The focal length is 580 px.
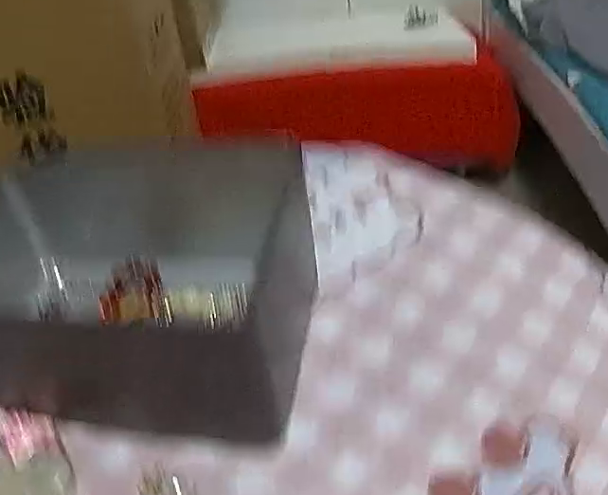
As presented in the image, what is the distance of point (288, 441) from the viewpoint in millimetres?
199

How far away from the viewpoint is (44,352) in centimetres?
17.8

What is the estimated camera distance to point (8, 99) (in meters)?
0.914

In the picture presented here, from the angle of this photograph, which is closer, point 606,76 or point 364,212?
point 364,212

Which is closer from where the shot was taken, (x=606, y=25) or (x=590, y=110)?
(x=590, y=110)

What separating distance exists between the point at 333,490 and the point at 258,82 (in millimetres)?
1210

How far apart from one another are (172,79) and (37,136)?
0.286 metres

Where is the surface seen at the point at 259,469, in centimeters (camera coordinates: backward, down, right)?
(-19.1, 7.6, -1.5)

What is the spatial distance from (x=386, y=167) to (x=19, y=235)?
19.2 cm

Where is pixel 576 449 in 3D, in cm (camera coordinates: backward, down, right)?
(-18.3, 6.8, 9.8)

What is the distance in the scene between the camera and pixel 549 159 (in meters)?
1.570

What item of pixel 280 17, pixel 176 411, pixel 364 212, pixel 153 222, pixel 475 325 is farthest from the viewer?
pixel 280 17

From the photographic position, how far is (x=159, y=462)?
0.197m

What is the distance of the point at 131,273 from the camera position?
26.2 centimetres

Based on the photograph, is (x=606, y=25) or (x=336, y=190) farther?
(x=606, y=25)

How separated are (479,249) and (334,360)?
0.088 m

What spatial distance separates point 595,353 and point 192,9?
121.8 cm

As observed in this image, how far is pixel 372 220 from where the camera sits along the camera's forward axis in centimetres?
28.1

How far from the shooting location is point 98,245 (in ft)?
0.886

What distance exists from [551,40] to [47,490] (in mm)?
1282

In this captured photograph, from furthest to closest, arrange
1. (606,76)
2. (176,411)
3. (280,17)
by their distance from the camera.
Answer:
(280,17) > (606,76) > (176,411)

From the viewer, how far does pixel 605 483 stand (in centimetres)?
17.2

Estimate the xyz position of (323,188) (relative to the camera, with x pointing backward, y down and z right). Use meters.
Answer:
(-0.305, -0.031, 0.010)
